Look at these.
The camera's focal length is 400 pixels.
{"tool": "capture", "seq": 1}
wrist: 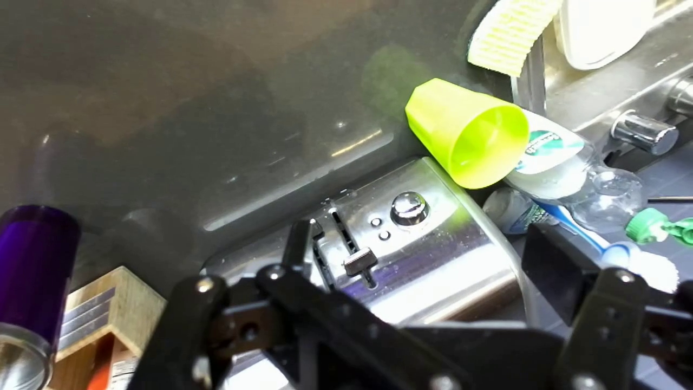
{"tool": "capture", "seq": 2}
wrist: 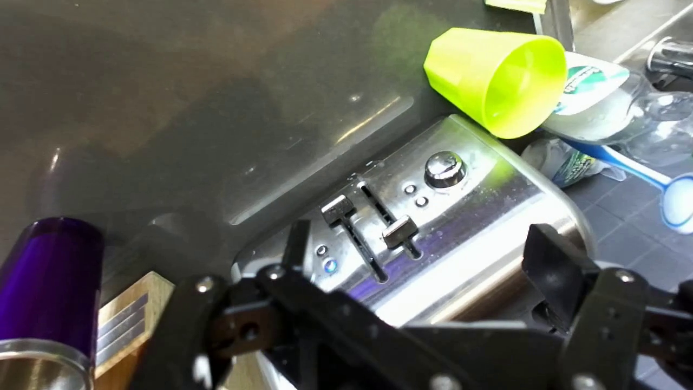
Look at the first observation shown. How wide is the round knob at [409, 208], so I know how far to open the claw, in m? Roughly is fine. 0.04 m
